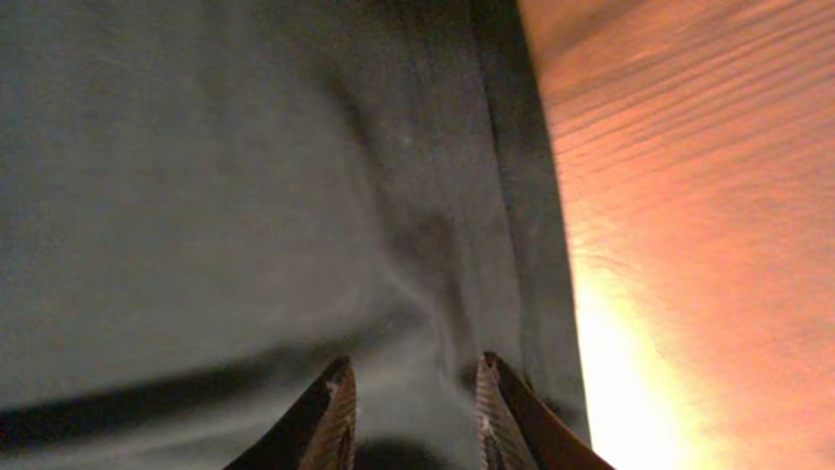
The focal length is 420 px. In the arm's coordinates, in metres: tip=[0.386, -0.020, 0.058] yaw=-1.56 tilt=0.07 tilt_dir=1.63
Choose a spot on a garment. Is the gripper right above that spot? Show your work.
Garment: at (279, 208)
Going straight down, the gripper lands at: (427, 247)
Error right in the picture ≈ -0.055 m
Error up in the picture ≈ 0.014 m
Picture right, in the arm's axes = (cos(yaw), sin(yaw)) = (cos(-1.56), sin(-1.56)) = (0.011, -1.000)
Picture up, in the arm's axes = (-sin(yaw), cos(yaw)) = (1.000, 0.011)
Move = error right × picture right + error up × picture up = -0.055 × (0.011, -1.000) + 0.014 × (1.000, 0.011) = (0.013, 0.055) m
Target = tip + move = (0.386, -0.020) + (0.013, 0.055) = (0.399, 0.035) m
Distance to move = √(0.013² + 0.055²) = 0.057 m
Lined up (within 0.02 m)? 0.057 ≥ 0.02, so no
